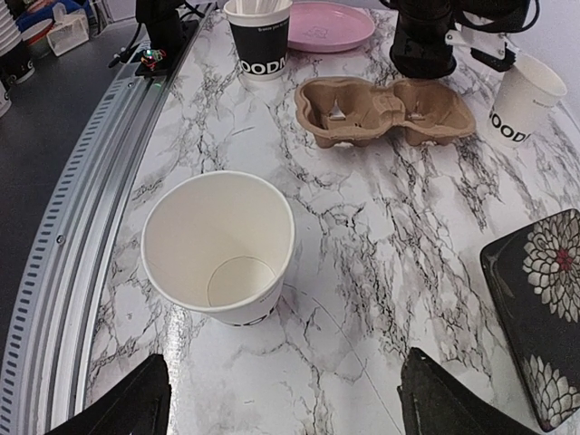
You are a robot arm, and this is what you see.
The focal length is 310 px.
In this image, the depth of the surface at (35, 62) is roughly 54.9 centimetres.
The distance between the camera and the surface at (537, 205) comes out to 29.6 centimetres.
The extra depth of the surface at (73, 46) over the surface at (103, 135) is 18.4 centimetres.
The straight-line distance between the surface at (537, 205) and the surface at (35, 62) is 103.8 centimetres.
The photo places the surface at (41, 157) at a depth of 37.0 centimetres.
